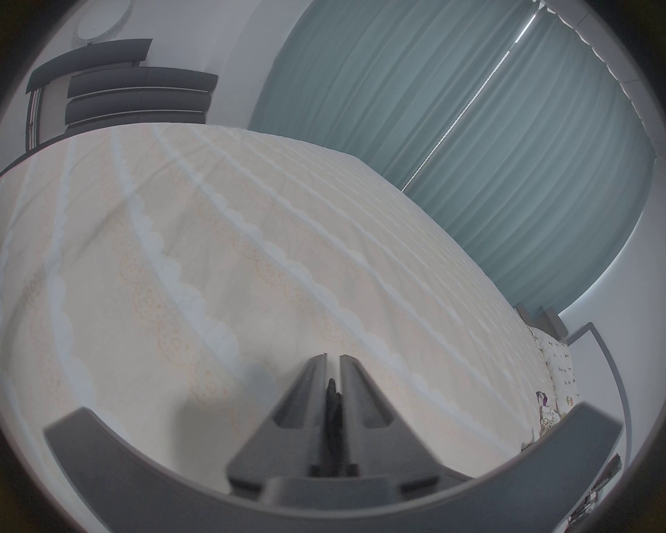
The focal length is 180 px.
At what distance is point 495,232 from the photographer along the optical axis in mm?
957

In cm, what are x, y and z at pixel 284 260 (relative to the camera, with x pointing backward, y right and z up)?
(-14.7, -4.0, 0.5)

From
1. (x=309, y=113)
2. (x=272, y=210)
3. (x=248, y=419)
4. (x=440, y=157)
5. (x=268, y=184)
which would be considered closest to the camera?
(x=248, y=419)

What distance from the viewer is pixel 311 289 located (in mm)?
140

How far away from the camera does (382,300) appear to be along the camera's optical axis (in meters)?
0.177

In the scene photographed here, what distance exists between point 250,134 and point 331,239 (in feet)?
1.232

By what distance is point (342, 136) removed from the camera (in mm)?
1193

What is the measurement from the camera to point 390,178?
1.170 m

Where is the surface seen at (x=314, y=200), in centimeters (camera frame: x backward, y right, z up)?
(-25.4, -2.7, 9.6)

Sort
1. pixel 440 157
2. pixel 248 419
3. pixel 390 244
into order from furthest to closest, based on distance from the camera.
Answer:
1. pixel 440 157
2. pixel 390 244
3. pixel 248 419

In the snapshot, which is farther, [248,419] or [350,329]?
[350,329]

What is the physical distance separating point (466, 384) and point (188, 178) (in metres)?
0.388

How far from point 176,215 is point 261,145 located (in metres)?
0.300

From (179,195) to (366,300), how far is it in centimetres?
20.3

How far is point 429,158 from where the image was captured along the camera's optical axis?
987 mm

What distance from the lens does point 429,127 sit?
0.894m

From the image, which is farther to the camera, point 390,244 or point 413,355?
point 390,244

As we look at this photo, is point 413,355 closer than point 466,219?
Yes

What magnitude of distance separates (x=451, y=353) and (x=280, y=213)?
10.11 inches

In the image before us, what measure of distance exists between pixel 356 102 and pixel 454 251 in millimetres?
1248

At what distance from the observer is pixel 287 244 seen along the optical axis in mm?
161

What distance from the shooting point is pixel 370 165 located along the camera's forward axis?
119.6 cm

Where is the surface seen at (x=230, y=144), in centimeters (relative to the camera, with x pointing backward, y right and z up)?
(-25.6, -18.2, 21.6)
